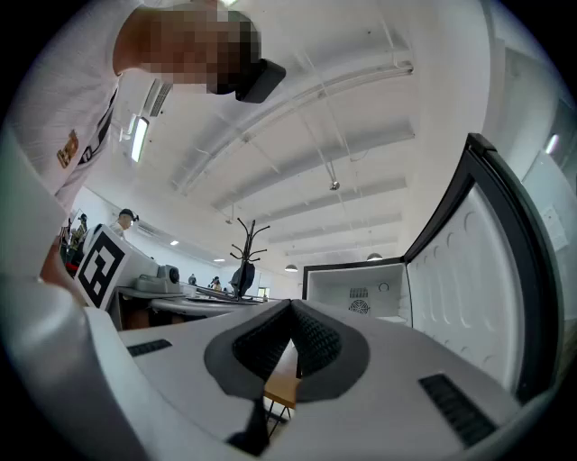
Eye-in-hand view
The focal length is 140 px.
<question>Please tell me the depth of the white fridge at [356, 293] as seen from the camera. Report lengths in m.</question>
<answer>0.67 m.</answer>
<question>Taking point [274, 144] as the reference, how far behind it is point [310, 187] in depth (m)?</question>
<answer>0.77 m.</answer>
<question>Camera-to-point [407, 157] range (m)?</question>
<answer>2.17 m.</answer>
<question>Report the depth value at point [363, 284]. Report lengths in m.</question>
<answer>0.67 m.</answer>
